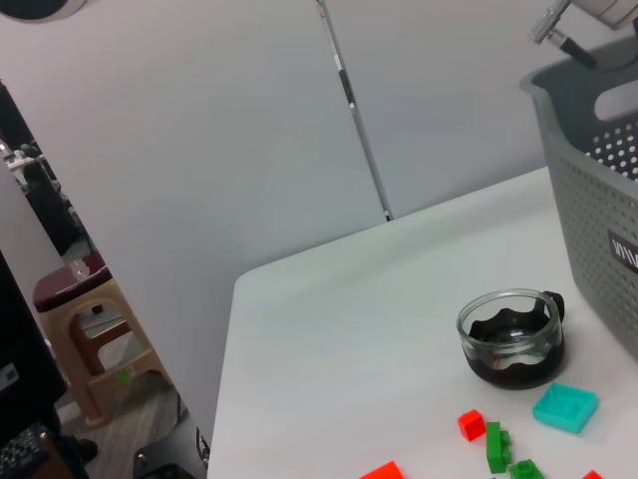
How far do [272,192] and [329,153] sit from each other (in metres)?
0.09

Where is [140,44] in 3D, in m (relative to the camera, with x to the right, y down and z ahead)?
(-0.215, -0.231, 0.708)

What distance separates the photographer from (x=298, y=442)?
0.49 metres

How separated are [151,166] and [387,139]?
11.93 inches

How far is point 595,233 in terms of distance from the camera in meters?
0.43

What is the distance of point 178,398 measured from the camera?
1934 millimetres

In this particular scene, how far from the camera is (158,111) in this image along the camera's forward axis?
29.21 inches

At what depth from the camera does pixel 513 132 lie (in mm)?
782

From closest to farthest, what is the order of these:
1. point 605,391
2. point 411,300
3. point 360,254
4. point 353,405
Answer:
point 605,391
point 353,405
point 411,300
point 360,254

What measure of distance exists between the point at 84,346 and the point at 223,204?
1408 millimetres

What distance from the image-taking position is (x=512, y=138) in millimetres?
785

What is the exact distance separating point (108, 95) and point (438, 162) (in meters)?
0.42

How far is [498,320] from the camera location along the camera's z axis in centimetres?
49.8

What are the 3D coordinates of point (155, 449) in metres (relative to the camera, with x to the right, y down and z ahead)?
(-0.433, 0.526, 1.551)

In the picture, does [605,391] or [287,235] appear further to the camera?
[287,235]

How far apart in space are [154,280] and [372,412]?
45.1 centimetres

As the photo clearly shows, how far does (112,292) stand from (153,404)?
0.38m

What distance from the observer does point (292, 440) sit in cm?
50.0

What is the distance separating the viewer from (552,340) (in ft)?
1.46

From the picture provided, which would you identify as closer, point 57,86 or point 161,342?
point 57,86

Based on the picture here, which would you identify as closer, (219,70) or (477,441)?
(477,441)

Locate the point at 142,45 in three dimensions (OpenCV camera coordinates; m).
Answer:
(-0.213, -0.230, 0.708)

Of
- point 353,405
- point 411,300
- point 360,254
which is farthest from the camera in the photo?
point 360,254
